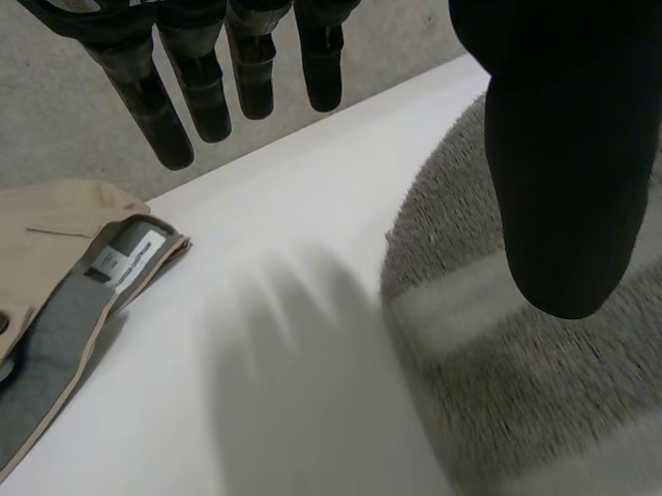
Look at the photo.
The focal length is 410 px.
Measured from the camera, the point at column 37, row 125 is 54.3 cm away.
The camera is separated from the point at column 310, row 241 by 29.8 cm.
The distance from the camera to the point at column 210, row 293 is 28.3 cm.
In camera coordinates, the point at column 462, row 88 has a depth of 50.9 cm.
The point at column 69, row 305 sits 25.4 cm from the camera.
